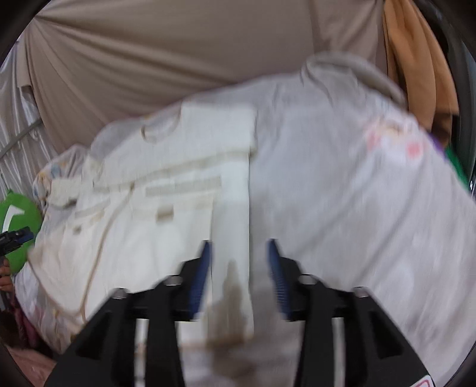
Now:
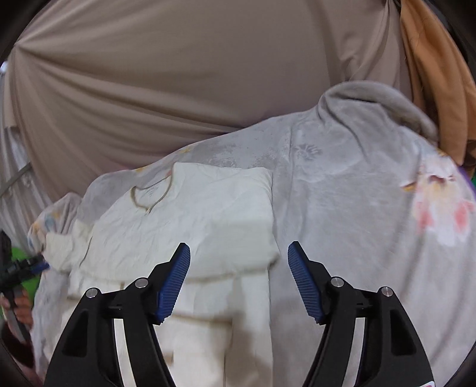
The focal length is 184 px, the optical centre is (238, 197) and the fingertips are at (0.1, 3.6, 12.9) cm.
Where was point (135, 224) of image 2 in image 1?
[145, 150]
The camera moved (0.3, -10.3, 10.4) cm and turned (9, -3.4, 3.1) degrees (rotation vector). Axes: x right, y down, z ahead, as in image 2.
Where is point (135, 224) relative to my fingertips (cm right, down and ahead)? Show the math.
Match in image 1: (145, 150)
Lens distortion: too large to triangulate
Depth ≈ 30.8 cm
Right of the camera ≈ -19.6 cm
Down from the camera ≈ 5.2 cm
Offset = (right, down, depth) - fingertips = (-19.6, 5.2, 30.8) - (0.1, 3.6, 12.9) = (-19.7, 1.6, 17.9) cm
Is that point where the fingertips would close? no
